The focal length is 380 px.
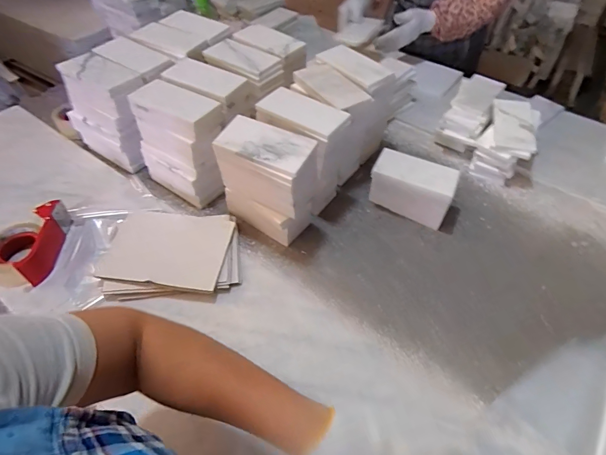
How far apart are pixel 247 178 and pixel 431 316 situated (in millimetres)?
378

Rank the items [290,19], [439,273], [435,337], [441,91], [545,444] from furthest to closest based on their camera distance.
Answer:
[290,19] → [441,91] → [439,273] → [435,337] → [545,444]

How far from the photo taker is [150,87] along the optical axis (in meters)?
0.70

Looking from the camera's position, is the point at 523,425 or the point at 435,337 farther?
the point at 435,337

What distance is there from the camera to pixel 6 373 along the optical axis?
0.767ft

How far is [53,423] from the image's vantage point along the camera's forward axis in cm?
21.5

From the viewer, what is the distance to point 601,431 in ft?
1.60

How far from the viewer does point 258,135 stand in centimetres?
60.0

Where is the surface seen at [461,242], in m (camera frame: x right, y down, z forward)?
(0.308, 0.030, 0.732)

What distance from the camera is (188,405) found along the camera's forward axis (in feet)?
1.15

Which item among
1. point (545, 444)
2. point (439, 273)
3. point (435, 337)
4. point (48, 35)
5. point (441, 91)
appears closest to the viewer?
point (545, 444)

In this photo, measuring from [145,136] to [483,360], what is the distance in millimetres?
716

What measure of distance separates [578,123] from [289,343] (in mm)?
949

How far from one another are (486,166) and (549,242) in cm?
20.2

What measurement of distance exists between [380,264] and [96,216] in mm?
540

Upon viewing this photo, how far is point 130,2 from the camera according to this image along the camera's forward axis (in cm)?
97.0

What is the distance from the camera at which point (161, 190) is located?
794 millimetres

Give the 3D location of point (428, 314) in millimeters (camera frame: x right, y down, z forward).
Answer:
(206, 144, 619)

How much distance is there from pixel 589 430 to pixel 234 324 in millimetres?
500

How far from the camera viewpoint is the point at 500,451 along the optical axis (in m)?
0.48

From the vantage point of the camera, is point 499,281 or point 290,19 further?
point 290,19

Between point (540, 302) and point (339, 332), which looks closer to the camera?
point (339, 332)

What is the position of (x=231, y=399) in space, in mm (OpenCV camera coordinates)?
(-67, 160, 350)
